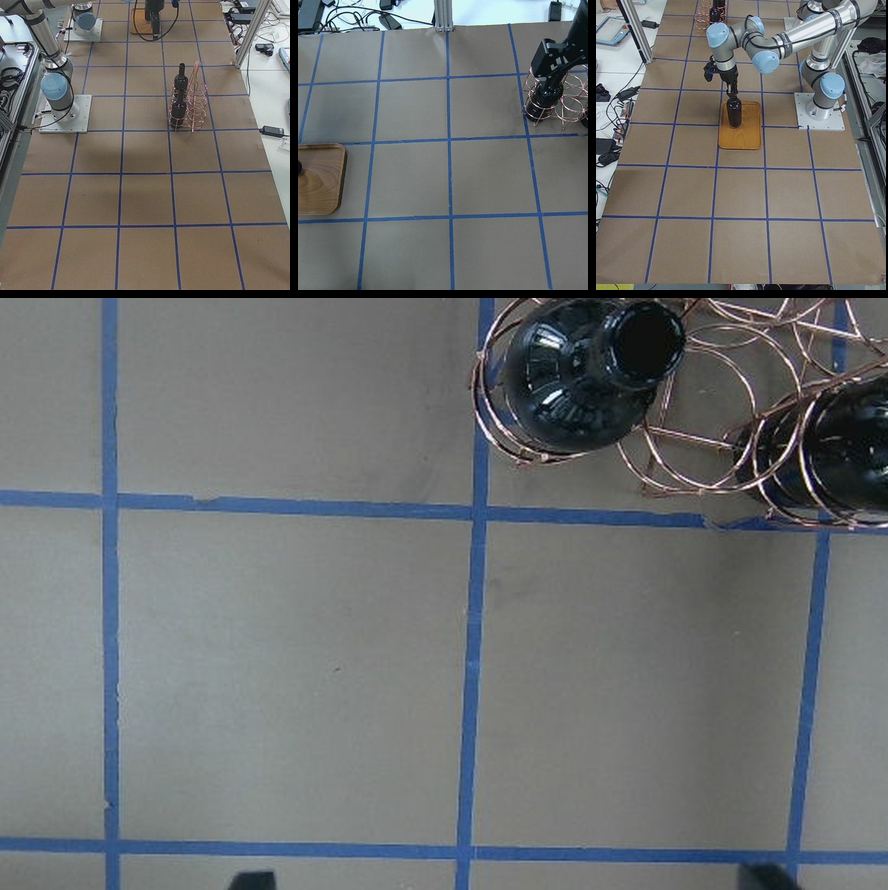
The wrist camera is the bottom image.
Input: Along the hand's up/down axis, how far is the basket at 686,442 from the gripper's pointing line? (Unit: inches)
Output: up 5.0
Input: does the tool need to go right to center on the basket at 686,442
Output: Yes
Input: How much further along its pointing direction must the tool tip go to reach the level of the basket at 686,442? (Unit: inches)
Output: 14.3
